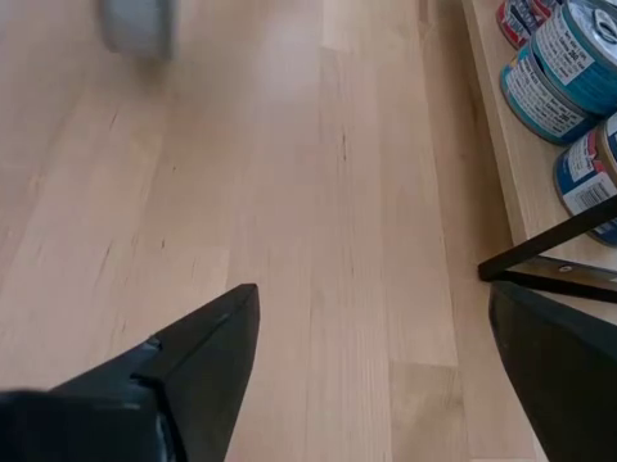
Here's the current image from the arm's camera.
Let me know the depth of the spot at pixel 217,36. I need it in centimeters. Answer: 29.5 centimeters, roughly.
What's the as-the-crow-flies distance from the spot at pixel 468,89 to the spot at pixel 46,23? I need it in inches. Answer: Somewhere around 12.5 inches.
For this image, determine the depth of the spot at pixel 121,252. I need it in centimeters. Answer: Roughly 21.0 centimeters.
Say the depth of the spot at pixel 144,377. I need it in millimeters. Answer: 63 millimeters.
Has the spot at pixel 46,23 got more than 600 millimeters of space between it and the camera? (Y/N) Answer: N
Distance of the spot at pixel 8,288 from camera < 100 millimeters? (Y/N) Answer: N
